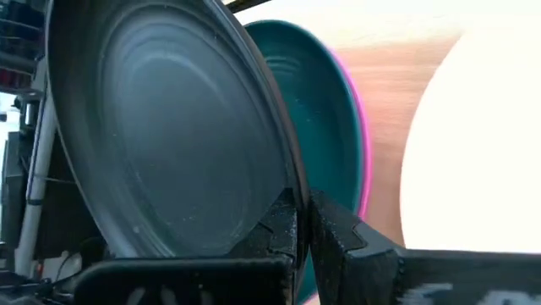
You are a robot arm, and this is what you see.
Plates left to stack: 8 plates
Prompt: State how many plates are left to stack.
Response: There are 8 plates left to stack.

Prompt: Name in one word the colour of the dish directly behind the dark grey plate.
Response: Teal

Prompt: From the teal plate @ x=317, y=102, how far is the spot at pixel x=177, y=81? Reply in plain English.
Response: The real-world distance between the teal plate @ x=317, y=102 and the spot at pixel x=177, y=81 is approximately 8.0 cm.

Prompt: Do you think the teal plate @ x=317, y=102 or the spot at pixel x=347, y=239 is closer to the camera? Reply in plain English.
Response: Looking at the teal plate @ x=317, y=102 and the spot at pixel x=347, y=239, the camera sits closer to the spot at pixel x=347, y=239.

Prompt: Check which of the spot at pixel x=333, y=25 and the spot at pixel x=406, y=163 is farther from the camera. Reply in plain English.
Response: Out of the spot at pixel x=333, y=25 and the spot at pixel x=406, y=163, the one further from the camera is the spot at pixel x=333, y=25.

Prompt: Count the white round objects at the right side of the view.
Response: There is one white round object at the right.

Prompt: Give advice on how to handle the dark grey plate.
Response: Keep a firm grip on its rim and move it slowly so it doesn't slip or knock other dishes.

